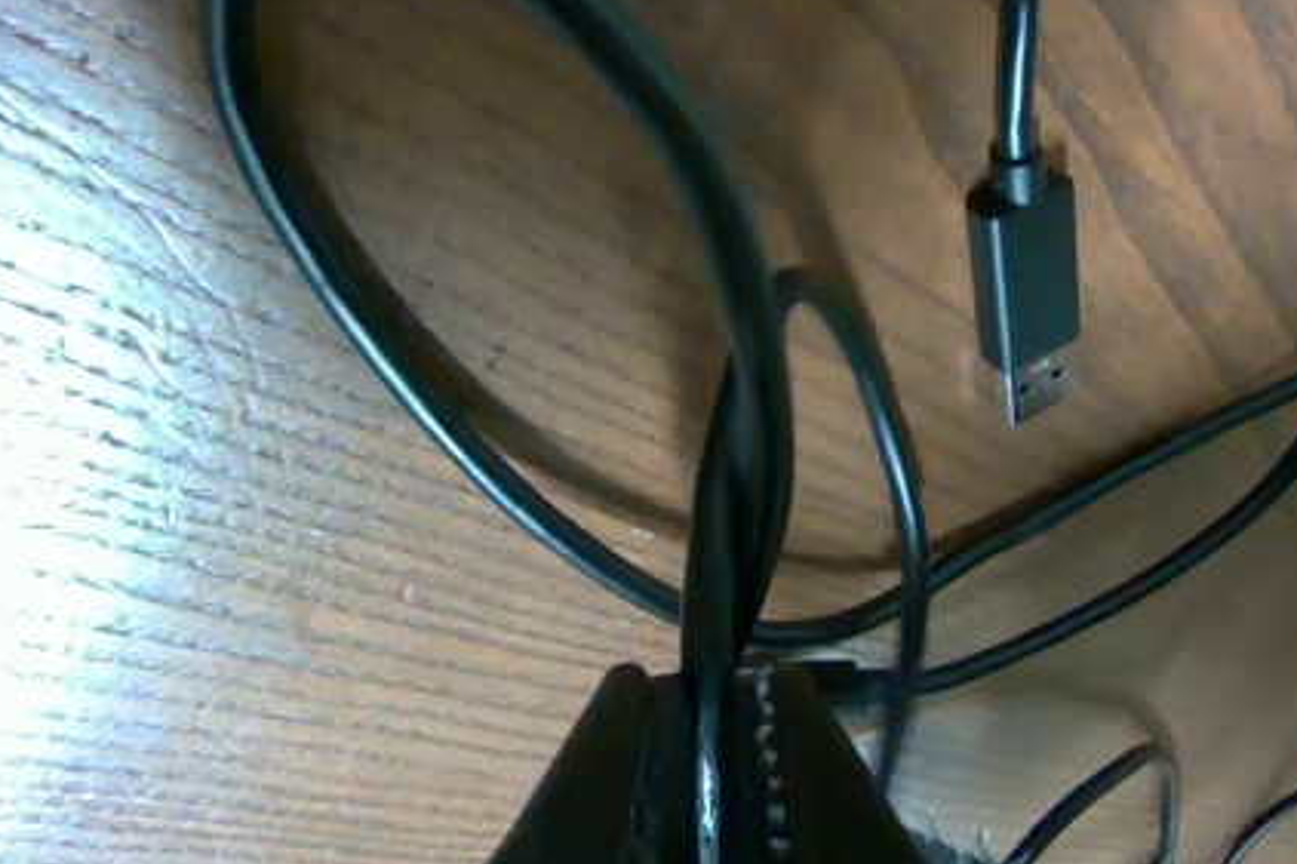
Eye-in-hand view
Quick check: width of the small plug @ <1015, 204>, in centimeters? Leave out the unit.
1.6
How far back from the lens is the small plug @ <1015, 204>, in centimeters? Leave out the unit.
13.6
